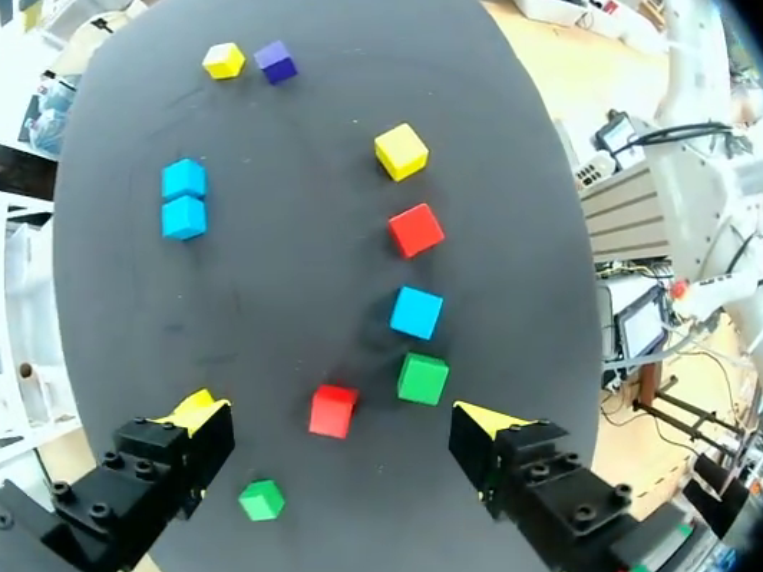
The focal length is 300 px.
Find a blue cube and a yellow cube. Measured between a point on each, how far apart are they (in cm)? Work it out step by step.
Blue cube: at (416, 311), depth ≈ 20.4 cm
Yellow cube: at (225, 59), depth ≈ 22.5 cm
Offset across the image ≈ 30.8 cm
Depth offset = 22.5 - 20.4 = 2.1 cm
Distance = √(offset across the image² + depth offset²) = √(30.8² + 2.1²) = 30.9 cm
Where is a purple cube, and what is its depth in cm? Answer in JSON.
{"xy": [273, 59], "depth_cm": 21.7}
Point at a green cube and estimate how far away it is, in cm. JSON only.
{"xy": [422, 376], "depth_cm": 20.5}
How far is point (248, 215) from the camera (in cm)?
25.4
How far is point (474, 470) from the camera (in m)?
0.082
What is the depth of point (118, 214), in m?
0.283
